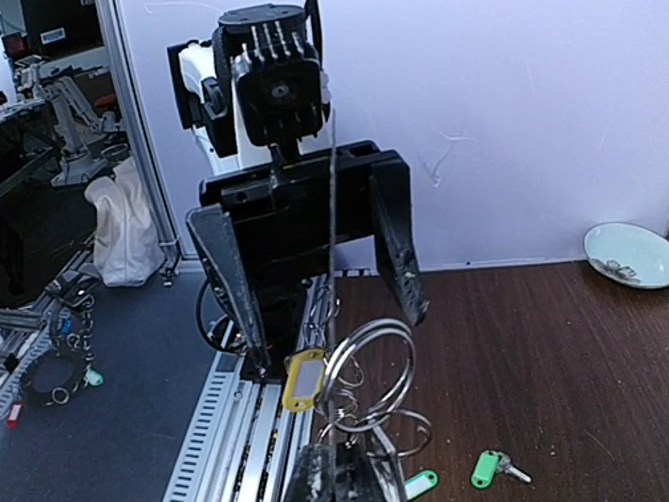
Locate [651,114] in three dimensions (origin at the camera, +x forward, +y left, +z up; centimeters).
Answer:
(63.5, -56.0, 22.9)

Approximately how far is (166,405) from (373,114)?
21.13 inches

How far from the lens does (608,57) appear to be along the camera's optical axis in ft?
1.947

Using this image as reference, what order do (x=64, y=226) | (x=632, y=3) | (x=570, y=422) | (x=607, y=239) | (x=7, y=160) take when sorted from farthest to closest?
(x=7, y=160) → (x=64, y=226) → (x=607, y=239) → (x=632, y=3) → (x=570, y=422)

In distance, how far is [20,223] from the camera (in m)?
2.791

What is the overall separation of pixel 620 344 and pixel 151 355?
70.4 centimetres

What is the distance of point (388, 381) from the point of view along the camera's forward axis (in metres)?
0.568

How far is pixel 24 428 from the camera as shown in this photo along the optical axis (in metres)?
0.528

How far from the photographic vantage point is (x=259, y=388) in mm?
589

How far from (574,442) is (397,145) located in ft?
1.694

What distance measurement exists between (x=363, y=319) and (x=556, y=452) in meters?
0.344

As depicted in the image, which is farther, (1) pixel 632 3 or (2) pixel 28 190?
(2) pixel 28 190

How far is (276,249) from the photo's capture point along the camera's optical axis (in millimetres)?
250

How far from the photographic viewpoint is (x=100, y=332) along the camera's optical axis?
705mm

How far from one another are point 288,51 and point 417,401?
0.482 m

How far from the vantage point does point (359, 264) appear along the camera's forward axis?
82.1 centimetres

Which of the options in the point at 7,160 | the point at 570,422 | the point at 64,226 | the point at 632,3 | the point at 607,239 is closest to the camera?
the point at 570,422

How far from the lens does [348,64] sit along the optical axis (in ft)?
2.148

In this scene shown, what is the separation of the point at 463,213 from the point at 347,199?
581 mm

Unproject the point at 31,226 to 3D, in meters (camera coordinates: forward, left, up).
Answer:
(2.721, 2.163, 0.143)

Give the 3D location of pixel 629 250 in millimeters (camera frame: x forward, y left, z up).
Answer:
(710, -543, -7)

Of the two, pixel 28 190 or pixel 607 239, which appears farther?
pixel 28 190
